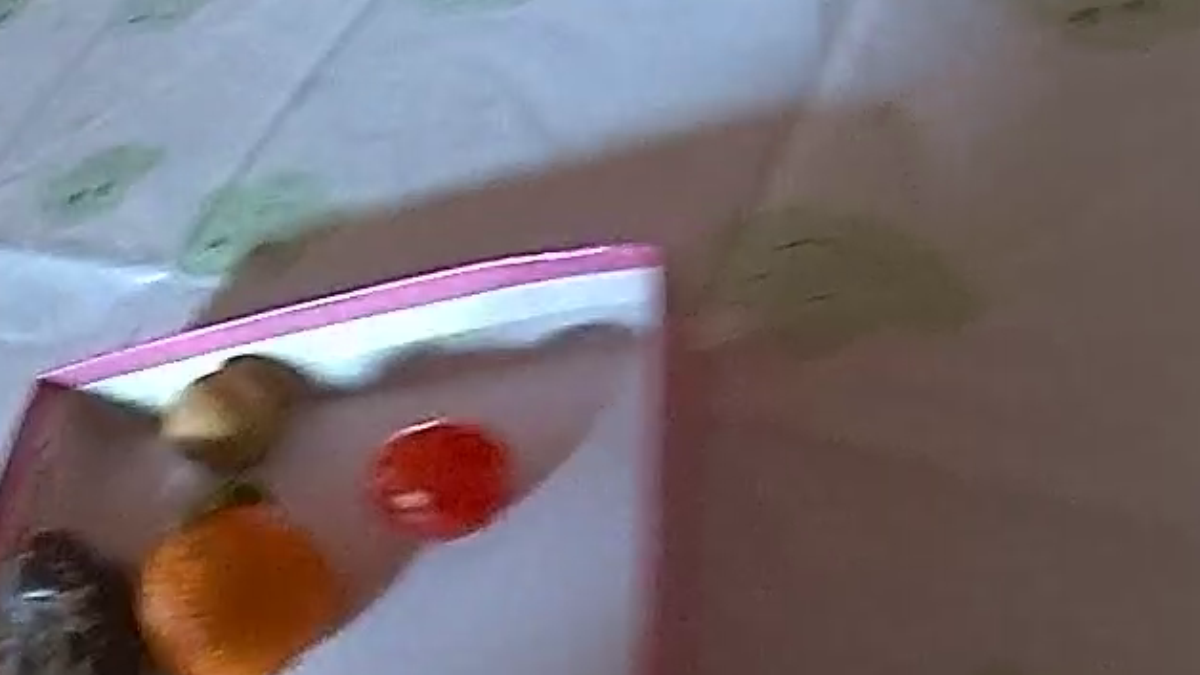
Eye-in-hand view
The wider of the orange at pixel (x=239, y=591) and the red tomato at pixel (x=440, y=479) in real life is the orange.
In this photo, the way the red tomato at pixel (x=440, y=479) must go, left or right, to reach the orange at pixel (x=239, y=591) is left.
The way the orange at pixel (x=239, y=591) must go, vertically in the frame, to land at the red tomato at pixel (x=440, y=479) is up.
